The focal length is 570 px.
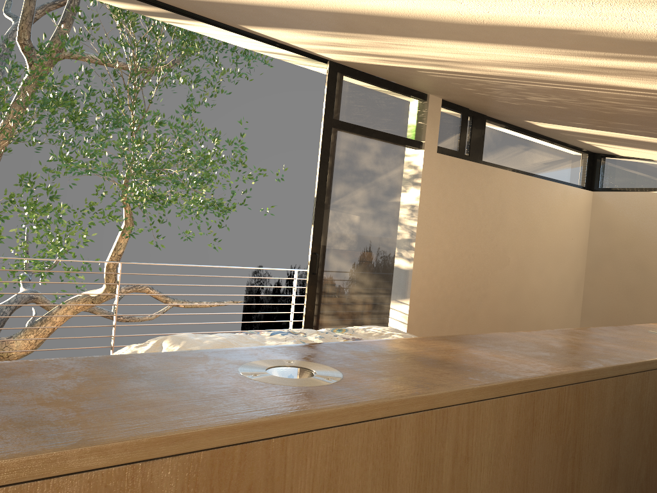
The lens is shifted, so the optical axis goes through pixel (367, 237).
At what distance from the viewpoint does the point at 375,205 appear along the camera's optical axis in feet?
15.6

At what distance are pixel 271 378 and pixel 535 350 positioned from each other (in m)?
0.60

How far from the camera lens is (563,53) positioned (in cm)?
282

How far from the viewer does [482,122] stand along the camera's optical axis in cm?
561

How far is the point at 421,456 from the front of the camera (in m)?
0.72

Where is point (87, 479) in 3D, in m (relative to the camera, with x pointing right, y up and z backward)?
(-0.23, -0.20, -0.46)

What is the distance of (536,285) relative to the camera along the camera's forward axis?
630 cm

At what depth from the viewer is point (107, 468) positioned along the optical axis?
474mm

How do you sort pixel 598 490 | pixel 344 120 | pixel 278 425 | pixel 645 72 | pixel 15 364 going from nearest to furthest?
pixel 278 425
pixel 15 364
pixel 598 490
pixel 645 72
pixel 344 120

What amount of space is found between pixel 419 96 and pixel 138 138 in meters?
3.92

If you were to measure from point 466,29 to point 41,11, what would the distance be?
13208mm

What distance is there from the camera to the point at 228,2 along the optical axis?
3.19m

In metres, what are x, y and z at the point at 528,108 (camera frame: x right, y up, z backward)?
(1.34, 1.08, -4.73)

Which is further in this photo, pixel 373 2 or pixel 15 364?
pixel 373 2

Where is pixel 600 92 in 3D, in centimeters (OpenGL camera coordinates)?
(145, 91, -354)

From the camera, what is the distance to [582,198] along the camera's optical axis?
268 inches

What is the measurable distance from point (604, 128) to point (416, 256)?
1.98 metres

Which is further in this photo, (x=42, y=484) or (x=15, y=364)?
(x=15, y=364)

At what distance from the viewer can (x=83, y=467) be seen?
1.51 feet

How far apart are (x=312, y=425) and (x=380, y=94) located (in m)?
4.34

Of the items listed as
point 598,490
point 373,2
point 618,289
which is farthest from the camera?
point 618,289

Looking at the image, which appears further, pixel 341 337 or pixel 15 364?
pixel 341 337

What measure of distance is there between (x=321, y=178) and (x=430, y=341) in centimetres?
337
